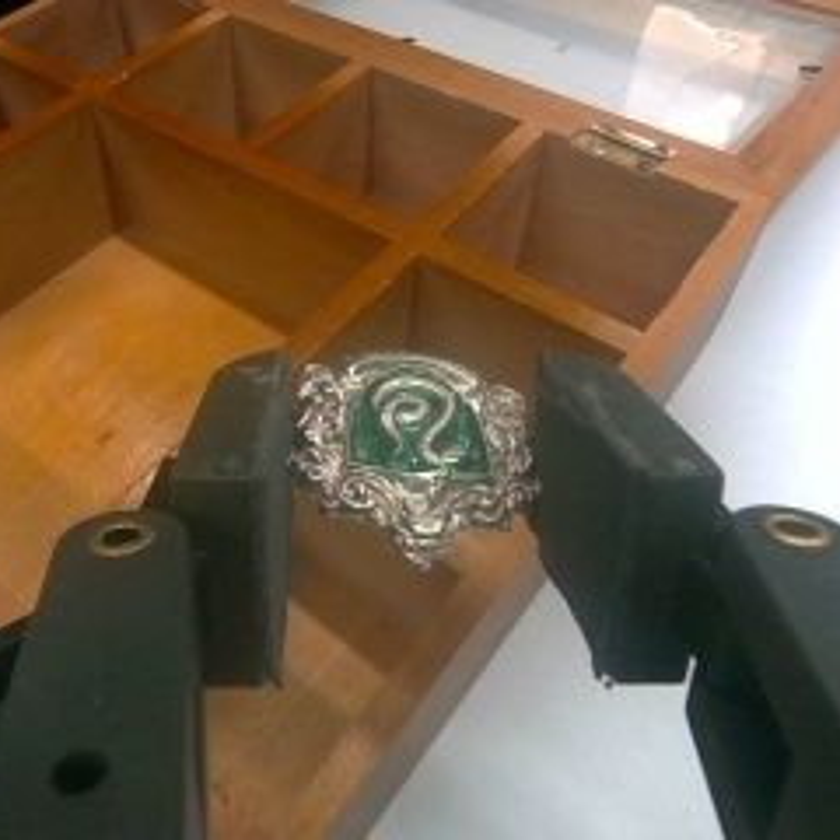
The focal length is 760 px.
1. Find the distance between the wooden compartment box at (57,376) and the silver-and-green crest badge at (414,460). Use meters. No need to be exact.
Approx. 0.18 m.
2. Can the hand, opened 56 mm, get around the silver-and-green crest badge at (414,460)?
Yep.
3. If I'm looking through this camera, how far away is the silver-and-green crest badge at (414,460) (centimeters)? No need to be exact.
Approx. 9 cm.
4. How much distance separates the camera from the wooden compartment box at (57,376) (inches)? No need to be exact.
Approx. 9 in.
